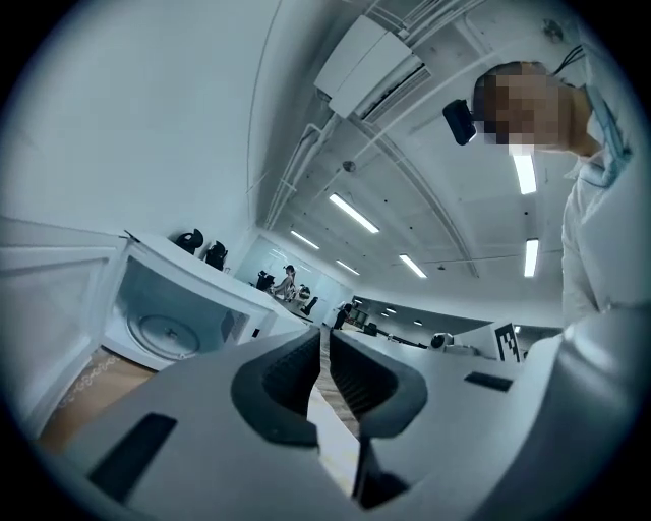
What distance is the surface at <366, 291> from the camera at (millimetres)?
The depth is 5195mm.
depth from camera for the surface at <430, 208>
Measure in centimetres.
Close to 242.5cm.
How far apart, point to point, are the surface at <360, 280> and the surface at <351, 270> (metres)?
Around 0.494m.
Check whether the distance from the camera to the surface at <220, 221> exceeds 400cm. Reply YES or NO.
NO
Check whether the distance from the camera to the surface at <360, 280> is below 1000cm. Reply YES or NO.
YES
